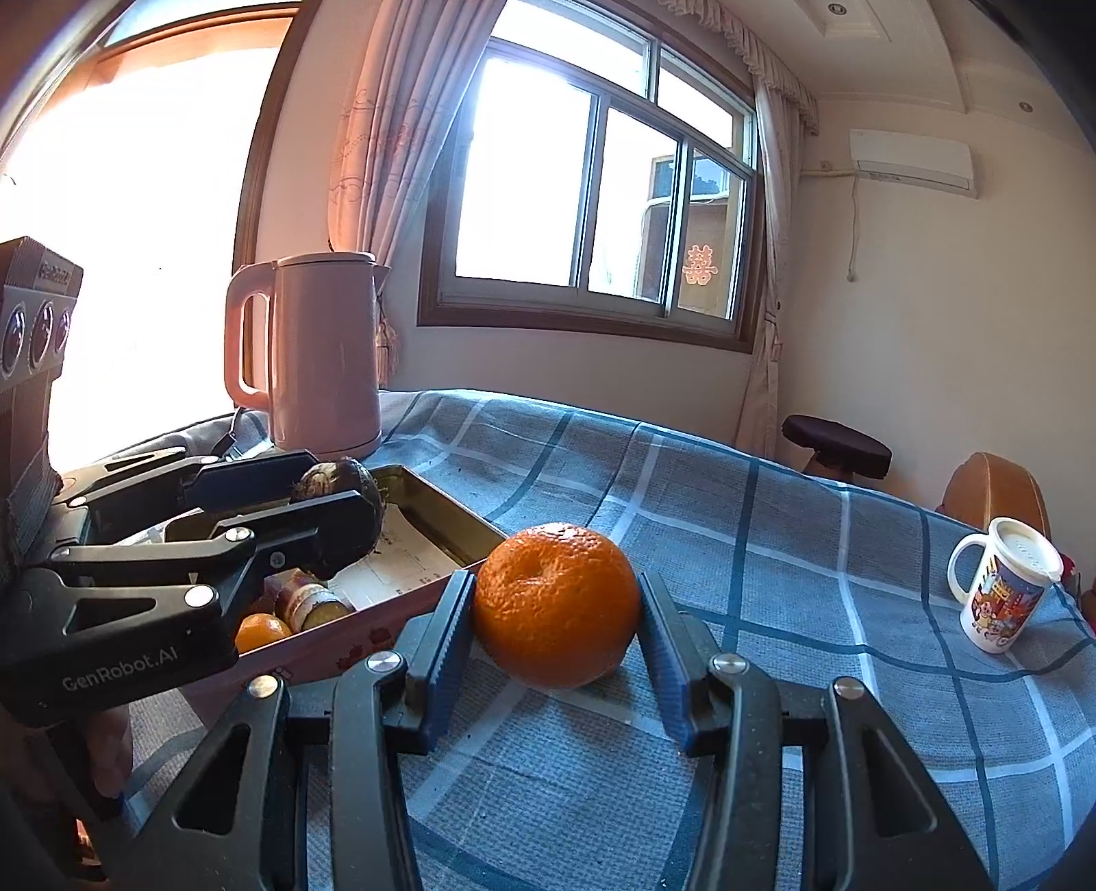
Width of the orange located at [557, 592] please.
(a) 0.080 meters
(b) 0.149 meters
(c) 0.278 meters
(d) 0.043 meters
(d) 0.043 meters

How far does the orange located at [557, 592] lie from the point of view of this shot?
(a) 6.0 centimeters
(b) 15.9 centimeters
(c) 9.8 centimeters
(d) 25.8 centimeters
(c) 9.8 centimeters

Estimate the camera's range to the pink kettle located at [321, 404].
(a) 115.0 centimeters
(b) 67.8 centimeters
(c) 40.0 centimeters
(c) 40.0 centimeters

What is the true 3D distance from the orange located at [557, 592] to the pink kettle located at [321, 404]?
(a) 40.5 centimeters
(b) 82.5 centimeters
(a) 40.5 centimeters

